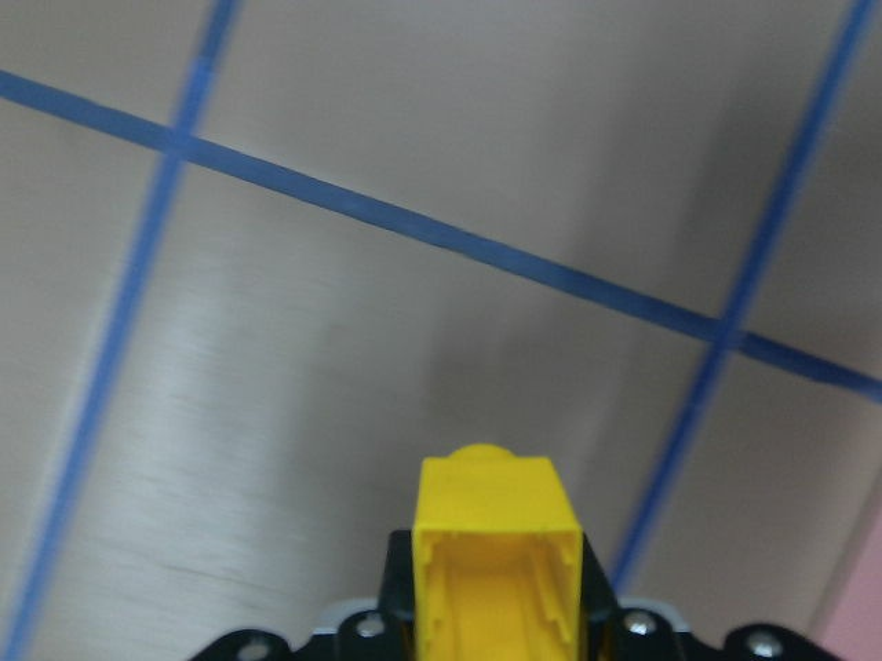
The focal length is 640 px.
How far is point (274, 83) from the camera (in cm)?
25.2
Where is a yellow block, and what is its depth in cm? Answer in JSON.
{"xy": [498, 530], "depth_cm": 12.4}
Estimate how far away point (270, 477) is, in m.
0.271
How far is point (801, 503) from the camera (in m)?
0.282
